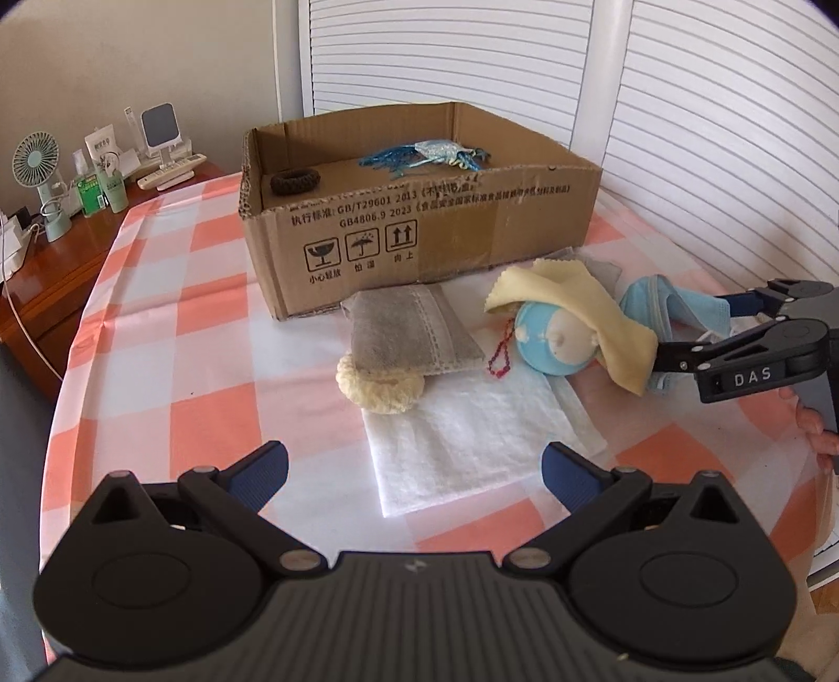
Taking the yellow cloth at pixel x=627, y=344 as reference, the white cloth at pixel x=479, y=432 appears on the left side in the photo.
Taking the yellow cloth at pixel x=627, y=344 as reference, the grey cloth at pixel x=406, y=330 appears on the left side in the photo.
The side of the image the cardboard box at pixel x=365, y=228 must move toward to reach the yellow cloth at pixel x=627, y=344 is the right.
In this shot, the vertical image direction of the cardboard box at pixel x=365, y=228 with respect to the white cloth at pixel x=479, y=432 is up.
